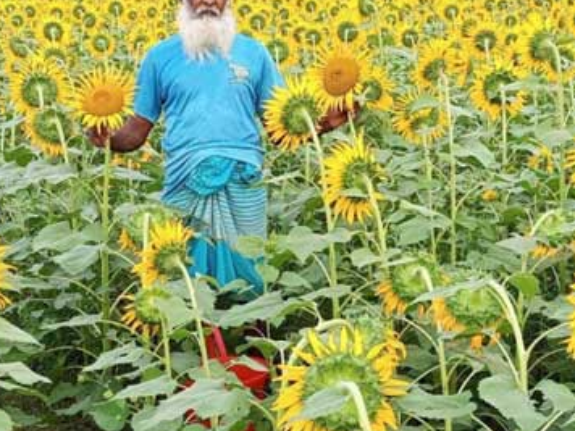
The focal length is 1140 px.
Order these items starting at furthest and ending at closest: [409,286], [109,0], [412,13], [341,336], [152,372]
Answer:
[109,0] → [412,13] → [152,372] → [409,286] → [341,336]

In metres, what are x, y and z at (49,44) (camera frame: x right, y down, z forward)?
(-1.40, -1.01, 6.88)

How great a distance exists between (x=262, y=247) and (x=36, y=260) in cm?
204

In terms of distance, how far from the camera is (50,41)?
716 centimetres

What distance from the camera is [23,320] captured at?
3984 mm

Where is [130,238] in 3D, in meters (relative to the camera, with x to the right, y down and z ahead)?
(-0.43, 0.06, 3.18)

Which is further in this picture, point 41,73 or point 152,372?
point 41,73

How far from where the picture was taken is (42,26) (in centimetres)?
741

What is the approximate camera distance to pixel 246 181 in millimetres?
3862

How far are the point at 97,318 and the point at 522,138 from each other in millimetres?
2160

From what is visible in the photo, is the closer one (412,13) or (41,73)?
(41,73)

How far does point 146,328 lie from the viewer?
8.95ft

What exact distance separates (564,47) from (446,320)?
287cm

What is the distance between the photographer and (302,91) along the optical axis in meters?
3.25

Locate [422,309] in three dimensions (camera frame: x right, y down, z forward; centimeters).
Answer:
(29, 20, 246)

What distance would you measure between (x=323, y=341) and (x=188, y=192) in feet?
6.91

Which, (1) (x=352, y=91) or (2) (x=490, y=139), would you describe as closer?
(1) (x=352, y=91)

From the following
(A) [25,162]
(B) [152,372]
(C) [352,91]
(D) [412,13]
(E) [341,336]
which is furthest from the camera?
(D) [412,13]

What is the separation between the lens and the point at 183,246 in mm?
2779

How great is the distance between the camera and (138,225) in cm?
292

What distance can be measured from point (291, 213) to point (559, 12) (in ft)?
13.4

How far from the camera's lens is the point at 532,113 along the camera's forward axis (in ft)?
17.2

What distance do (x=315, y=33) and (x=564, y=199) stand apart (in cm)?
281
